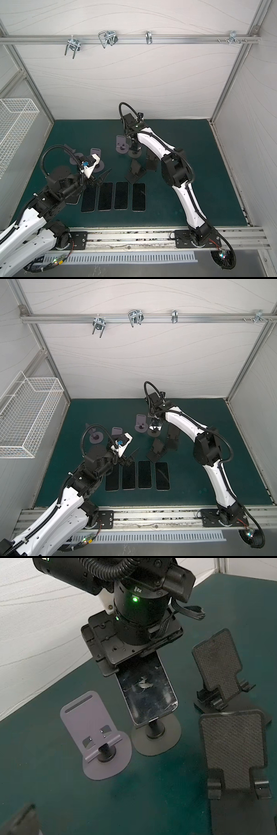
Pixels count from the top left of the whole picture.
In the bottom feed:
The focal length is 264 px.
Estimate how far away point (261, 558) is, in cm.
78.0
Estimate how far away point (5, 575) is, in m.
0.492
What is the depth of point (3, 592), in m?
0.501
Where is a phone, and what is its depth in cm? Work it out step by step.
Pixel: (149, 695)
Opposite edges: (124, 697), (168, 678)
Size in pixels = sqrt((168 - 124)**2 + (697 - 678)**2) = 48 px
True size ~ 7.0 cm
Depth = focal length * true size / size in pixels = 264 * 7.0 / 48 = 38.5 cm
